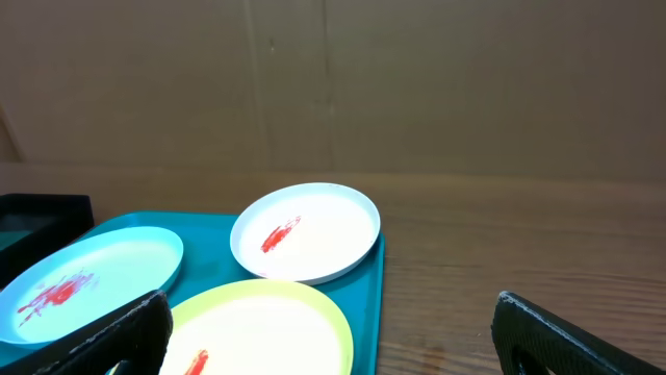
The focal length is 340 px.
The light blue plate at 121,264 is fixed in place; which horizontal direction should the white plate at 306,230 be shifted to reach it?
left
which way from the blue tray at 211,270 is the gripper in the image, left or right?
right
If the gripper moves 60 cm straight forward, do its fingertips overshoot the position level with the light blue plate at 121,264?
yes
